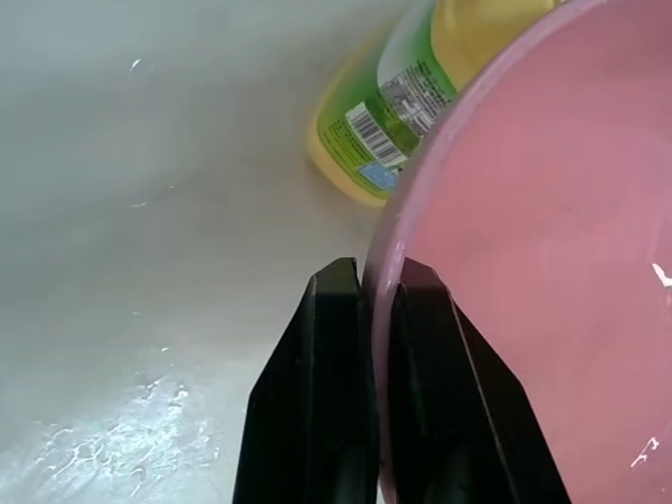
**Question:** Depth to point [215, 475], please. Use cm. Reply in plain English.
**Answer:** Close to 26.1 cm.

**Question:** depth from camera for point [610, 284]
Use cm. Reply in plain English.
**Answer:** Its depth is about 14.5 cm.

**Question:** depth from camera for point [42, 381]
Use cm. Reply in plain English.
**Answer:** I'd estimate 23.7 cm.

